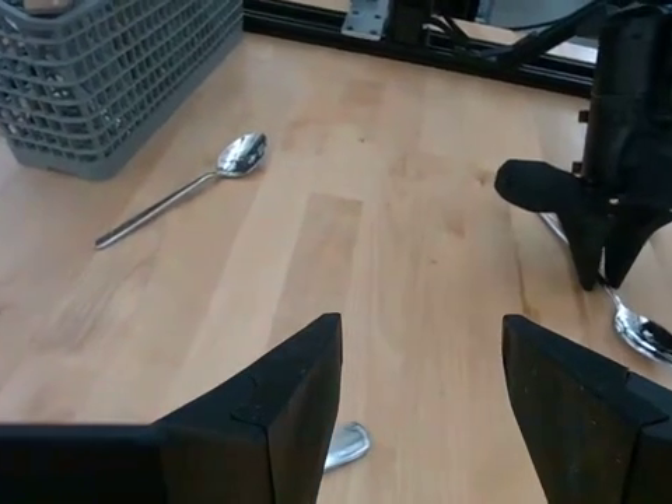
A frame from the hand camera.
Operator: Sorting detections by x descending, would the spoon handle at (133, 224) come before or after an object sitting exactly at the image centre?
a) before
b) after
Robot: b) after
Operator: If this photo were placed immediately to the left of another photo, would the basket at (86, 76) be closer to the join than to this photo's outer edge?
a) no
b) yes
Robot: a) no
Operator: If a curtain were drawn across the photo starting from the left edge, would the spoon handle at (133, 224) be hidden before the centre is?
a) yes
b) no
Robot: a) yes
